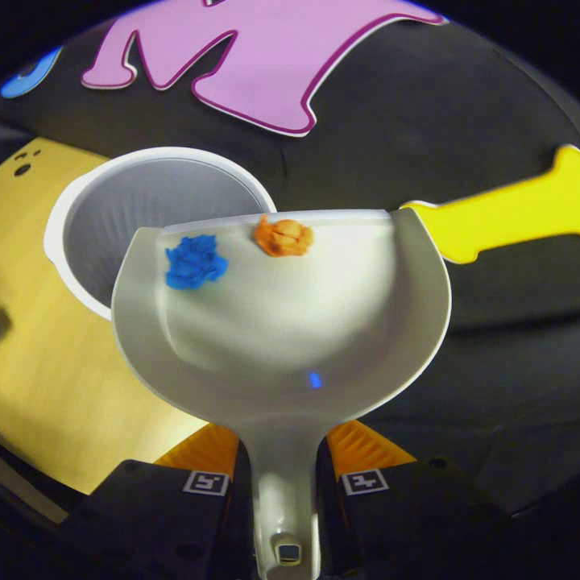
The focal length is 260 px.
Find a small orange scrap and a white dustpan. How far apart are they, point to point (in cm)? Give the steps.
Small orange scrap: pixel (285, 236), depth: about 18.0 cm
White dustpan: pixel (282, 349), depth: about 16.9 cm
Gap in the image plane: about 8.9 cm
Depth gap = 18.0 - 16.9 = 1.1 cm
Total distance = sqrt(gap in the image plane^2 + depth gap^2) = sqrt(8.9^2 + 1.1^2) = 9.0 cm
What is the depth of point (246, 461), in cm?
8.4
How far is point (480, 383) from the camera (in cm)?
45.3
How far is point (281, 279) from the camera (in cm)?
18.3
